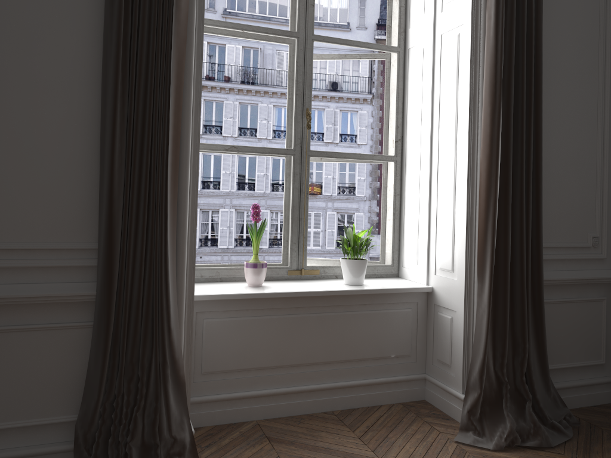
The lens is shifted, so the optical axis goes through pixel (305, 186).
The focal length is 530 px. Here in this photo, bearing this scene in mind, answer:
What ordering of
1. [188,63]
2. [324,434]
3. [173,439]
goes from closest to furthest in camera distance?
[173,439] → [188,63] → [324,434]

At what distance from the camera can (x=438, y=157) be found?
126 inches

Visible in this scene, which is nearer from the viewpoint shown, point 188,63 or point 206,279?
point 188,63

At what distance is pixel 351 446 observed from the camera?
8.44 ft

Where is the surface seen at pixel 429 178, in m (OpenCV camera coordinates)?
(0.76, -0.05, 3.25)

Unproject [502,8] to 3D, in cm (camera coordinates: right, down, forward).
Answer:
(106, -96, 285)

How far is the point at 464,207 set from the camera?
2.94 meters

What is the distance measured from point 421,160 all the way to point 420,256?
61 cm

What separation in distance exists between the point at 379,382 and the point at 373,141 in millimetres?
3773

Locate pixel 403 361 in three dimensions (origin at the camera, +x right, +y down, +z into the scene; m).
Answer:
(0.59, 1.06, 3.18)

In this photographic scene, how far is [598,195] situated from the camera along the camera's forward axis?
3.26 metres

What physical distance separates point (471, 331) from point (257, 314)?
118 cm

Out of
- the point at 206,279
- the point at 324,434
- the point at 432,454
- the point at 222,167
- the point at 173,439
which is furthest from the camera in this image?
the point at 222,167

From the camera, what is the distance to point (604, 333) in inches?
128

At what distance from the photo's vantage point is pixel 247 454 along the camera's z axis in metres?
2.46

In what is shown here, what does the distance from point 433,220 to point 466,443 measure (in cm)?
122

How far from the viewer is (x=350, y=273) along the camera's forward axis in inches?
124

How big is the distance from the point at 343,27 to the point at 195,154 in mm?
4514

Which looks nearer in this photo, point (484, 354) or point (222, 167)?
point (484, 354)

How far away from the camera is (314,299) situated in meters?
2.98

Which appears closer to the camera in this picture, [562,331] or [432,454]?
[432,454]

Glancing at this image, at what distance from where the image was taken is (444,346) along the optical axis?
121 inches

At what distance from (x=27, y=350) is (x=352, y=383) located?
1724 millimetres
